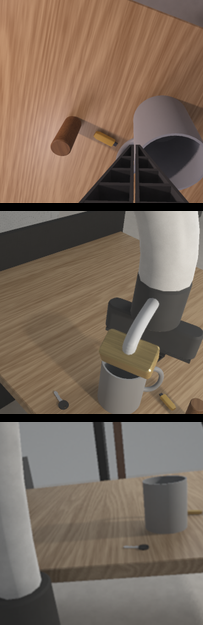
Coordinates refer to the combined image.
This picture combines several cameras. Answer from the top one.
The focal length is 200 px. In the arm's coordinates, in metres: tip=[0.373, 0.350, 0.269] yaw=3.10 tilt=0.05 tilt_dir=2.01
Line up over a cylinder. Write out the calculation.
Cylinder: pixel (66, 136)
Spot straight below the gripper: (132, 73)
Offset right in the picture ≈ -0.093 m
Offset up in the picture ≈ -0.074 m
Picture right, in the arm's axes = (cos(yaw), sin(yaw)) = (cos(3.10), sin(3.10)) = (-0.999, 0.042)
Picture up, in the arm's axes = (-sin(yaw), cos(yaw)) = (-0.042, -0.999)
Move = offset right × picture right + offset up × picture up = -0.093 × (-0.999, 0.042) + (-0.074) × (-0.042, -0.999) = (0.096, 0.070) m
New position = tip + move = (0.373, 0.350) + (0.096, 0.070) = (0.469, 0.420) m
Length of the move = √(0.096² + 0.070²) = 0.119 m
Already lined up (within 0.02 m)? 0.119 ≥ 0.02, so no
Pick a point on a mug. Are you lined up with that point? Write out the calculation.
Mug: pixel (170, 149)
Spot straight below the gripper: (132, 73)
Offset right in the picture ≈ 0.061 m
Offset up in the picture ≈ -0.121 m
Picture right, in the arm's axes = (cos(yaw), sin(yaw)) = (cos(3.10), sin(3.10)) = (-0.999, 0.042)
Picture up, in the arm's axes = (-sin(yaw), cos(yaw)) = (-0.042, -0.999)
Move = offset right × picture right + offset up × picture up = 0.061 × (-0.999, 0.042) + (-0.121) × (-0.042, -0.999) = (-0.056, 0.123) m
New position = tip + move = (0.373, 0.350) + (-0.056, 0.123) = (0.317, 0.473) m
Length of the move = √((-0.056)² + 0.123²) = 0.135 m
Lined up (within 0.02 m)? 0.135 ≥ 0.02, so no
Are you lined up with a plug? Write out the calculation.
Plug: pixel (105, 139)
Spot straight below the gripper: (132, 73)
Offset right in the picture ≈ -0.046 m
Offset up in the picture ≈ -0.113 m
Picture right, in the arm's axes = (cos(yaw), sin(yaw)) = (cos(3.10), sin(3.10)) = (-0.999, 0.042)
Picture up, in the arm's axes = (-sin(yaw), cos(yaw)) = (-0.042, -0.999)
Move = offset right × picture right + offset up × picture up = -0.046 × (-0.999, 0.042) + (-0.113) × (-0.042, -0.999) = (0.051, 0.111) m
New position = tip + move = (0.373, 0.350) + (0.051, 0.111) = (0.424, 0.461) m
Length of the move = √(0.051² + 0.111²) = 0.122 m
Lined up (within 0.02 m)? 0.122 ≥ 0.02, so no
